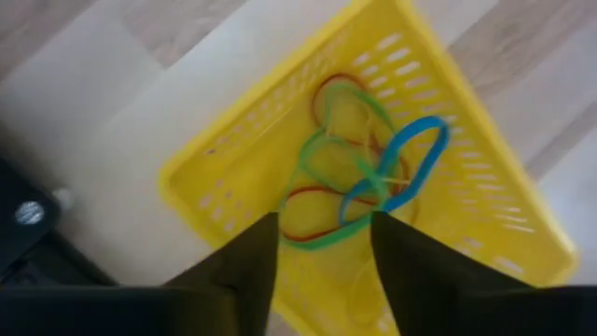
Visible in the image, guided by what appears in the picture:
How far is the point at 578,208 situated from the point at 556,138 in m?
0.053

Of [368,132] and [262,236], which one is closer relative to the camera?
[262,236]

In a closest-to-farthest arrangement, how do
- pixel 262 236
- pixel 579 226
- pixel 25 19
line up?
pixel 262 236, pixel 25 19, pixel 579 226

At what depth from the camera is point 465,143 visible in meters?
0.132

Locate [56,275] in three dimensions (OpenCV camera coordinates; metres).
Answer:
(-0.114, 0.049, 0.139)

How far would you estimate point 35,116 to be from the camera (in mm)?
145

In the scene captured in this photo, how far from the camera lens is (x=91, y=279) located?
14.7 centimetres

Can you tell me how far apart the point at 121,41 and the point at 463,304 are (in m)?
0.172

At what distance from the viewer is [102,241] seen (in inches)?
6.21

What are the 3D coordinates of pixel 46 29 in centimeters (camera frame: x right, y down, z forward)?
(-11.9, -6.6, 14.0)

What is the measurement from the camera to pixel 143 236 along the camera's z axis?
161 mm

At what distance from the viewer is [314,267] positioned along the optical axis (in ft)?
0.567

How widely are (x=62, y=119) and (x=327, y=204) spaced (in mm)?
141

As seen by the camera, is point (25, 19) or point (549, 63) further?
point (549, 63)

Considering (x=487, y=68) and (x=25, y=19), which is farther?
(x=487, y=68)

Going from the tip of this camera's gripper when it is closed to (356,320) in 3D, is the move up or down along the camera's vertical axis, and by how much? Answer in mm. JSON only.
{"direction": "down", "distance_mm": 69}

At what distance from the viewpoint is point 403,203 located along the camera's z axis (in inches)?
6.29

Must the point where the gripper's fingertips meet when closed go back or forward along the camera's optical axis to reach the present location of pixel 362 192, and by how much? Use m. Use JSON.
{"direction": "forward", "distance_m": 0.061}

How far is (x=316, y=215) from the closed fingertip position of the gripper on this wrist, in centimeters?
6.1

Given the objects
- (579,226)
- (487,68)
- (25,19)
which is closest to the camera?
(25,19)

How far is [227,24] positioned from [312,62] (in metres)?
0.067

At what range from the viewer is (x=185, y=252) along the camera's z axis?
0.165m

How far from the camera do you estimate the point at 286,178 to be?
6.47 inches

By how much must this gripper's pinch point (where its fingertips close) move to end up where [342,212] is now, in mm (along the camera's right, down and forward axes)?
(14, 4, 60)

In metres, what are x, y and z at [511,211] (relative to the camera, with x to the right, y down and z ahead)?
(0.100, 0.019, 0.142)

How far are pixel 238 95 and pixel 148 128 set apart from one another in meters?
0.048

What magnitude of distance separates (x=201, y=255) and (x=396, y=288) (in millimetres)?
117
